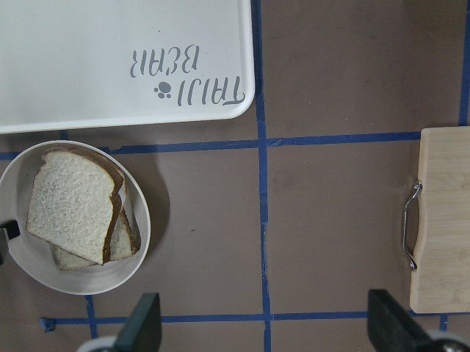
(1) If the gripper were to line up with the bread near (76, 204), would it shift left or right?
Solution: Left.
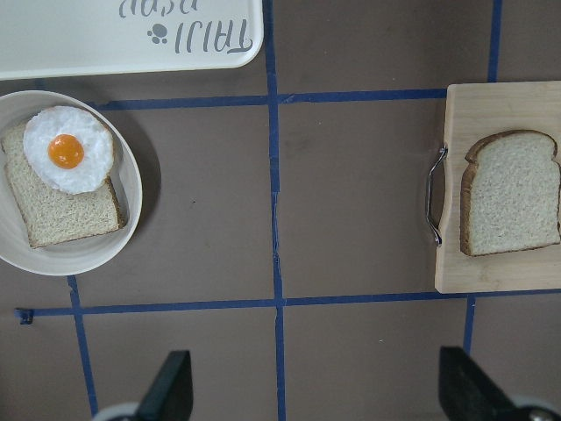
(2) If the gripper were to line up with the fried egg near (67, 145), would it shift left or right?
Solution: Left.
